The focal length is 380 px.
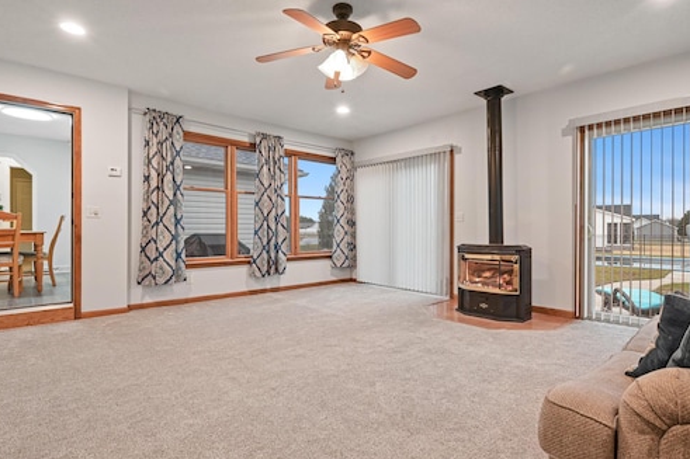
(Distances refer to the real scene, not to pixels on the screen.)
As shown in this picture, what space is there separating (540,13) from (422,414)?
9.43 ft

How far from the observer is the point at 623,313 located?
3.68m

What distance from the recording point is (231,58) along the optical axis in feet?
11.9

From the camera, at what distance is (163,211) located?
469cm

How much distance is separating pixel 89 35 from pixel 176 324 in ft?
8.73

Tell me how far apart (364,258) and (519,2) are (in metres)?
4.61

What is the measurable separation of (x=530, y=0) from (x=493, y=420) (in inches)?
107

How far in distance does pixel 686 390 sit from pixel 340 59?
2.67m

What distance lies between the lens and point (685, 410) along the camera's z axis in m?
0.87

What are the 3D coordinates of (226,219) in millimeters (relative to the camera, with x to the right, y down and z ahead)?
(-1673, -142, 5508)

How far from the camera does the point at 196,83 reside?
4274 millimetres

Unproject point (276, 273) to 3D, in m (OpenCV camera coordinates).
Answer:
(-1.02, 0.65, 5.71)

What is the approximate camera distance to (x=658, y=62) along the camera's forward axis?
3.41m

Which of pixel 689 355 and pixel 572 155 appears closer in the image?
pixel 689 355

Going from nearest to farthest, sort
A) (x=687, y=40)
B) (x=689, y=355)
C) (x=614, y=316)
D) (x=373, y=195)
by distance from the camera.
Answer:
(x=689, y=355) → (x=687, y=40) → (x=614, y=316) → (x=373, y=195)

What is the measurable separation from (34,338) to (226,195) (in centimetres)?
270

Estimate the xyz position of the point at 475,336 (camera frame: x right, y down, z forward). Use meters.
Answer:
(1.18, 0.96, 3.36)

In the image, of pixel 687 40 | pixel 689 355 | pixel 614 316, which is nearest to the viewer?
pixel 689 355

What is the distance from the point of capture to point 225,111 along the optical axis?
208 inches

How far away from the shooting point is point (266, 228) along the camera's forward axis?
220 inches

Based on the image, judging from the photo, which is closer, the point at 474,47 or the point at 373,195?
the point at 474,47

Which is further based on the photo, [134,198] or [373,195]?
[373,195]

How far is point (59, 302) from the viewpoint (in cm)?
437
